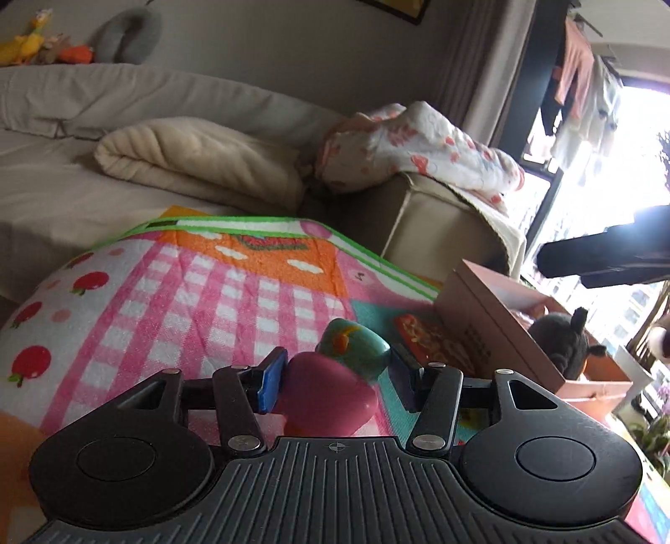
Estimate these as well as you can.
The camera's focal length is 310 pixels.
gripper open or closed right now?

Partly open

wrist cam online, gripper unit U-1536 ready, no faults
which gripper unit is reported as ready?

The gripper unit reported as ready is U-1536.

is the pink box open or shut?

Open

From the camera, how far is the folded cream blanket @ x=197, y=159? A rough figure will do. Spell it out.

five hundred seven millimetres

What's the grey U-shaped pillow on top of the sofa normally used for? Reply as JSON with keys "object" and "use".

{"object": "U-shaped neck pillow", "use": "supporting the neck while resting or travelling"}

